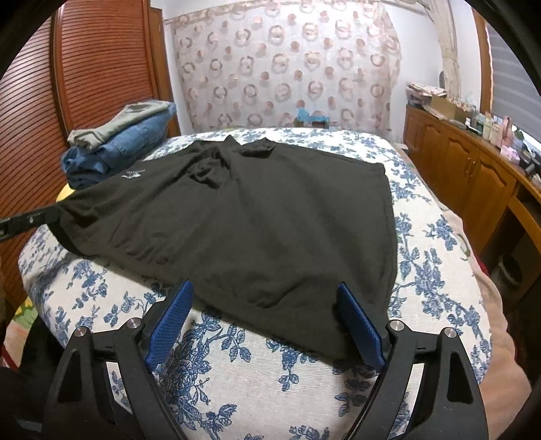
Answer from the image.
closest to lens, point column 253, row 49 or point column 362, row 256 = point column 362, row 256
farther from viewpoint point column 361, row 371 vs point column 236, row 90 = point column 236, row 90
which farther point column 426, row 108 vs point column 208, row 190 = point column 426, row 108
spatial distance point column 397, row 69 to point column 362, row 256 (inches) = 88.0
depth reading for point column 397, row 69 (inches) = 50.1
